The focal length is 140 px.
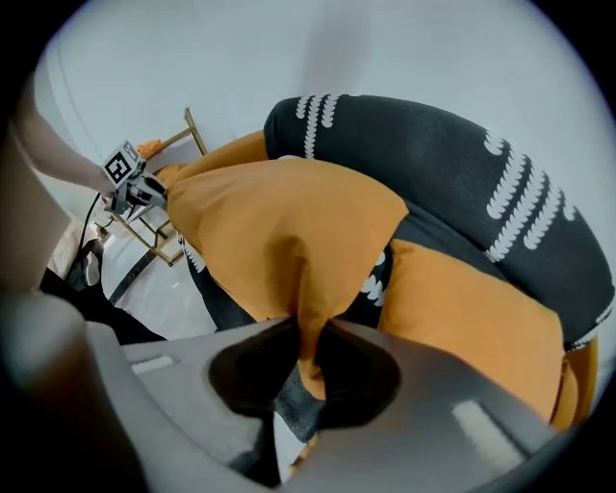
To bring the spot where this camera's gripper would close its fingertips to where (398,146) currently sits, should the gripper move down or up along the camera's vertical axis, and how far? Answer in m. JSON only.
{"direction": "up", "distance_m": 0.306}

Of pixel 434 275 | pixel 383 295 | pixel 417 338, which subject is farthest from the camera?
pixel 383 295

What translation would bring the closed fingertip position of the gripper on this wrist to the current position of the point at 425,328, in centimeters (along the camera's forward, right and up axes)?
(2.2, 14.3, -4.4)

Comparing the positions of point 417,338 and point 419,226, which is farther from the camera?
point 419,226

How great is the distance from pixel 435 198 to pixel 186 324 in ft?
3.967

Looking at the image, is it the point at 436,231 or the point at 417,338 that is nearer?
the point at 417,338

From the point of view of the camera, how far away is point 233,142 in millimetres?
517

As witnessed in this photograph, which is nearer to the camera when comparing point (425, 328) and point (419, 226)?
point (425, 328)

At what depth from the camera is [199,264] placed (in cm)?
35.6

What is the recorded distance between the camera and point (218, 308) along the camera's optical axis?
28.2cm

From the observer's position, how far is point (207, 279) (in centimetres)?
32.6

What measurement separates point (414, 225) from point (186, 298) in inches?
45.79

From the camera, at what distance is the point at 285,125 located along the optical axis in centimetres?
50.8

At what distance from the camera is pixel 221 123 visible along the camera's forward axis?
2.771ft

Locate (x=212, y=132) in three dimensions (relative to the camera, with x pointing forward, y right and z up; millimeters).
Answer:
(850, -761, 892)

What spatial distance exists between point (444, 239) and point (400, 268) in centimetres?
23.5

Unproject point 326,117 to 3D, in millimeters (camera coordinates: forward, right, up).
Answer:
(386, 59, 418)

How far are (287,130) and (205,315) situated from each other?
98.9 cm

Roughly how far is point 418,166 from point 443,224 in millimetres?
162

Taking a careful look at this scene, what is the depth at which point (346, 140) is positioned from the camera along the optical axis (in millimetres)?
384

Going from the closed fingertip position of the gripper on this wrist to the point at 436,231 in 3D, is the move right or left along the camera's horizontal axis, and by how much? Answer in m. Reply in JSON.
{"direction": "right", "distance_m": 0.334}

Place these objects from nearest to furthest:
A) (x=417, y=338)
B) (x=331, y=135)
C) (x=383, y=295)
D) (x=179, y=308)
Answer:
(x=417, y=338)
(x=383, y=295)
(x=331, y=135)
(x=179, y=308)

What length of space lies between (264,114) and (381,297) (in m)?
0.983

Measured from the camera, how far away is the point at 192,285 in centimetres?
76.2

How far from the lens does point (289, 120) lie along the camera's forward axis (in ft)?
1.588

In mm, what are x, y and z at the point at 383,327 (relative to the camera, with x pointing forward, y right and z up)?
(163, 97, -107)

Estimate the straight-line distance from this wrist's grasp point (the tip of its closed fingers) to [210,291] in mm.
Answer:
316
